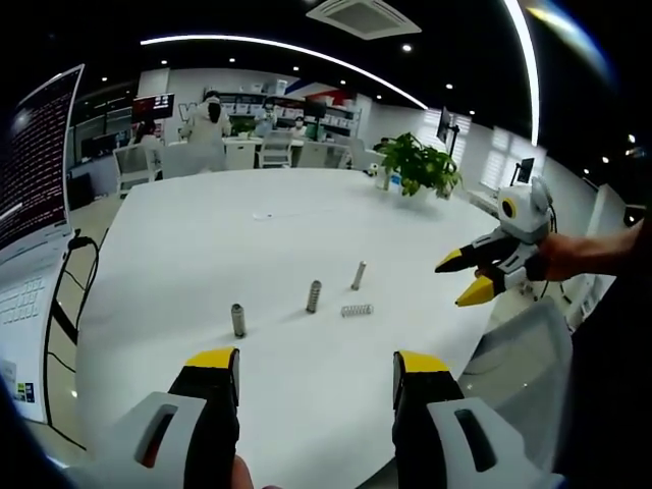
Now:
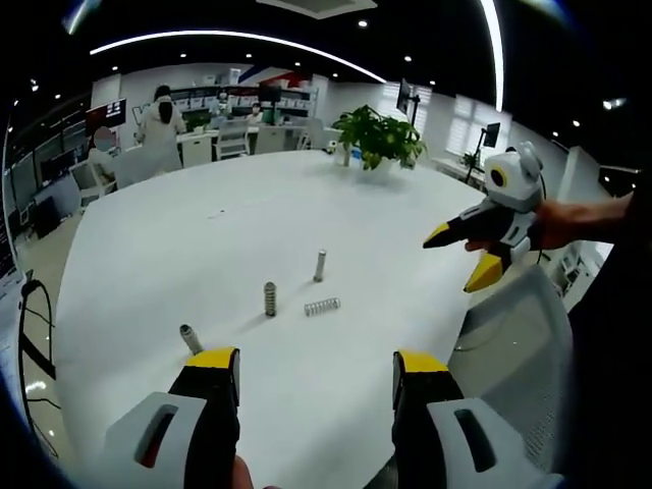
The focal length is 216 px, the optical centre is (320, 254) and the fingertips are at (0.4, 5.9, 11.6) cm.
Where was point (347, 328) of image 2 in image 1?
[377, 333]
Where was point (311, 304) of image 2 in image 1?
[348, 306]
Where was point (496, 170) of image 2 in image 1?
[507, 201]
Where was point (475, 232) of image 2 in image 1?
[484, 260]
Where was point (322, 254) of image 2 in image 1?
[363, 264]
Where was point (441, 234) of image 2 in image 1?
[453, 260]
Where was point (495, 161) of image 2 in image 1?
[507, 193]
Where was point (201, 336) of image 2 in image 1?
[246, 319]
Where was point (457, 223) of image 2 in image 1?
[469, 250]
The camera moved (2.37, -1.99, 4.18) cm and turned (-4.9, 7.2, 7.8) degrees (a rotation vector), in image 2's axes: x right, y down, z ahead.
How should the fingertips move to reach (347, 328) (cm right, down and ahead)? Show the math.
In image 1: (377, 333)
Lens distortion: small
Without the rotation = (377, 333) rotated by (4.9, -7.2, -7.8) degrees = (356, 305)
Disparity in y = 305 − 328 = -23 px
Pixels from centre = 305 − 254 = 51 px
Depth = (focal length × move down − pixels from centre × move ahead) / disparity = (216 × (-1.99) − 51 × 4.18) / (-23) = (-429.84 − 213.18) / (-23) = -643.02 / (-23) = 28.0 cm
Right of the camera ≈ 3.7 cm
Down from the camera ≈ 10.1 cm
Offset = (right, down, depth) − fingertips = (3.7, 10.1, 28.0) − (0.4, 5.9, 11.6) = (3.3, 4.2, 16.4) cm
If I closed now, would that point be between the fingertips? no
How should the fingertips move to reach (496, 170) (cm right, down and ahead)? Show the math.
In image 1: (507, 201)
Lens distortion: too large to triangulate
Depth ≈ 17.6 cm
Right of the camera ≈ 20.6 cm
Down from the camera ≈ -9.8 cm
Offset = (right, down, depth) − fingertips = (20.6, -9.8, 17.6) − (0.4, 5.9, 11.6) = (20.2, -15.7, 6.0) cm
If I closed now, would that point be between the fingertips? no
